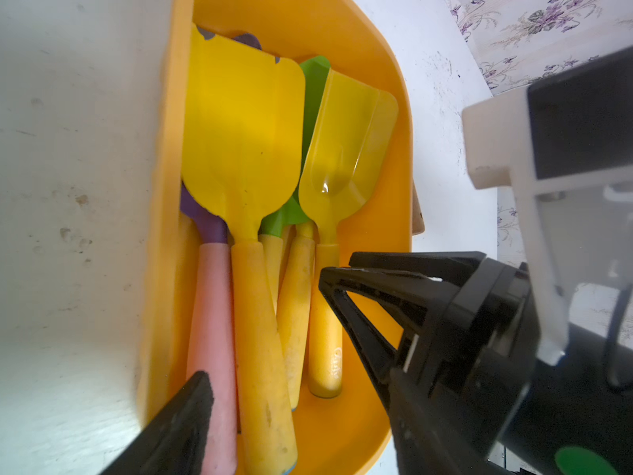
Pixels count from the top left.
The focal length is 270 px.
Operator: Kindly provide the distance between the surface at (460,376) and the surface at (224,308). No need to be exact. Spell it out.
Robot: eleven centimetres
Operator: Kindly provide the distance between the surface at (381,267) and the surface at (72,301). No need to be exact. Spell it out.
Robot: sixteen centimetres
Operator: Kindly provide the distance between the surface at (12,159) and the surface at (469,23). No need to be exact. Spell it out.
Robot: seventy-three centimetres
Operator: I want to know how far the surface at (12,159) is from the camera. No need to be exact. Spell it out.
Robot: ten centimetres
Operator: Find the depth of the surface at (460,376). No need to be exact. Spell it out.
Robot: eleven centimetres
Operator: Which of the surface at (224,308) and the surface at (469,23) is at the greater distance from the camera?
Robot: the surface at (469,23)
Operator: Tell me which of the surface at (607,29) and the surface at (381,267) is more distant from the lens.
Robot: the surface at (607,29)
